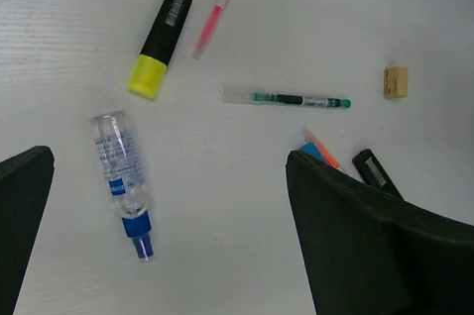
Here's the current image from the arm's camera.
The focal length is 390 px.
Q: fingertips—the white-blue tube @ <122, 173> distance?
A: 0.176 meters
